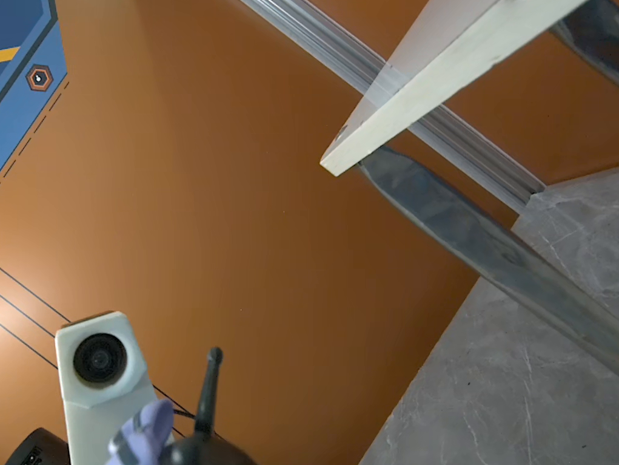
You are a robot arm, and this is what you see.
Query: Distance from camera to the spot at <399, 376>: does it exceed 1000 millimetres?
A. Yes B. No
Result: B.
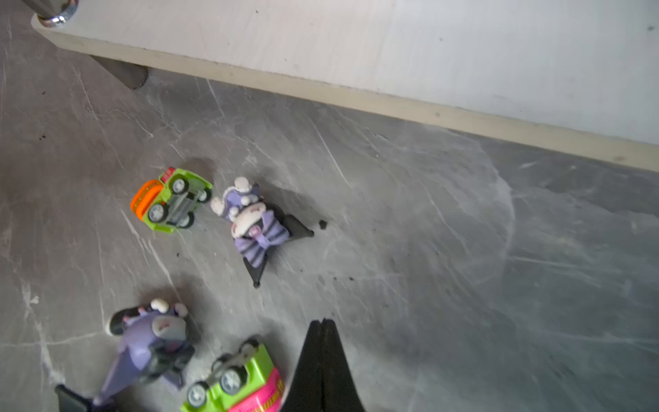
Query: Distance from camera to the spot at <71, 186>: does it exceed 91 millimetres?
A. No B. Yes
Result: B.
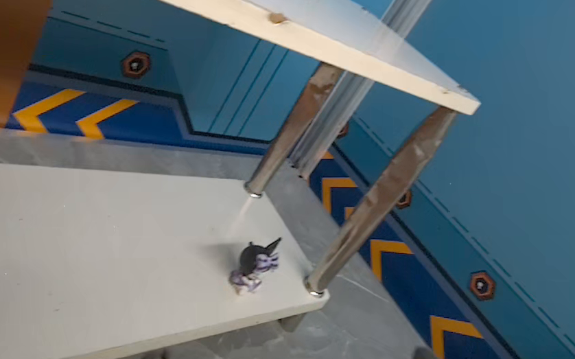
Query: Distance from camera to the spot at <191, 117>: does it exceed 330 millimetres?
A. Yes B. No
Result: A.
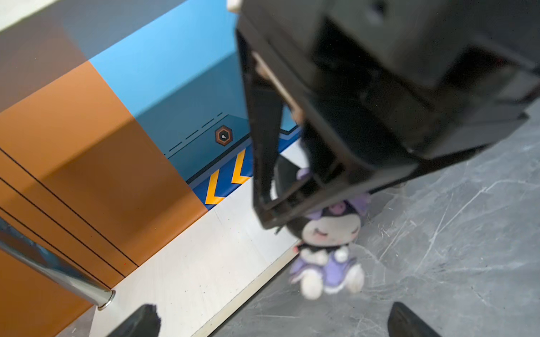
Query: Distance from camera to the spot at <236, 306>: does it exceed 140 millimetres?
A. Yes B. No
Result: A.
